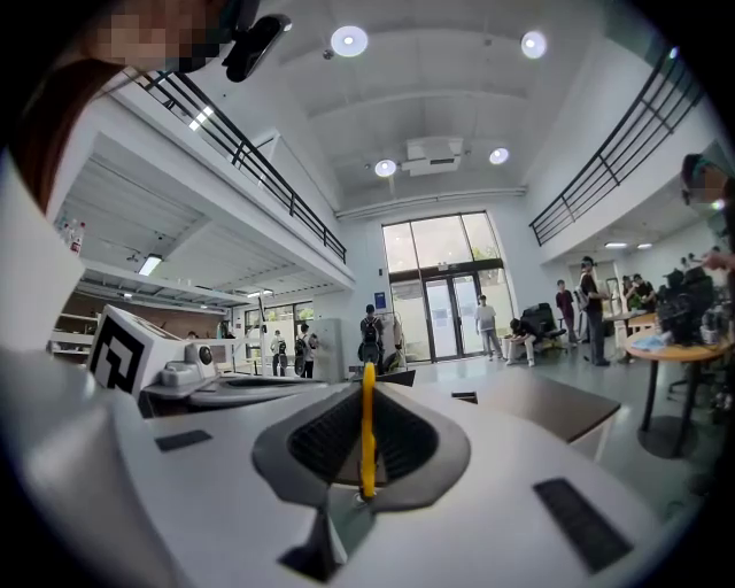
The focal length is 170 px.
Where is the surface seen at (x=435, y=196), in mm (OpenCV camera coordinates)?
(1955, -2867, 4527)

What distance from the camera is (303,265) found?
2.938 metres

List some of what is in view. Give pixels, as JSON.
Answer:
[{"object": "yellow strip", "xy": [369, 430]}]

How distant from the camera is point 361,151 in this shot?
12.371 feet

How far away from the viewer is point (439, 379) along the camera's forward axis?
10.349ft

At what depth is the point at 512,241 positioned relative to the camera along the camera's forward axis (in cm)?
417.4

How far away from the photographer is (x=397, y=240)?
5152 mm

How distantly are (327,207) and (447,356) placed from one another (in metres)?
5.392

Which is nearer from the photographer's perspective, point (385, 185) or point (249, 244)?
point (249, 244)

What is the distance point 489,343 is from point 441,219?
3951mm

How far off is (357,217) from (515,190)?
16.766ft

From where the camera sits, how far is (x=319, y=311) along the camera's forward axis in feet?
16.378

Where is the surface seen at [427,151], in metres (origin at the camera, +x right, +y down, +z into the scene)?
(1.381, -3.394, 3.295)

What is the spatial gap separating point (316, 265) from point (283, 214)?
1169 millimetres

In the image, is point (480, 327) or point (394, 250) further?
point (394, 250)

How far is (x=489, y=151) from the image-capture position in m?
3.619

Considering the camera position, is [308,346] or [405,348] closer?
[308,346]

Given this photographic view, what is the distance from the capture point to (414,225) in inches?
204.19
